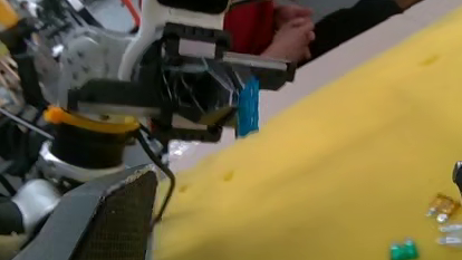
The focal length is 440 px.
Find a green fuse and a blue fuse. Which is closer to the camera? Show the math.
Green fuse: pixel (405, 251), depth ≈ 28.7 cm
Blue fuse: pixel (249, 97), depth ≈ 15.4 cm
Comparison: 15.4 < 28.7
Closer: blue fuse
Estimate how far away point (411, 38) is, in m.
0.52
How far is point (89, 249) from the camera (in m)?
0.07
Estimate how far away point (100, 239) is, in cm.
7.0
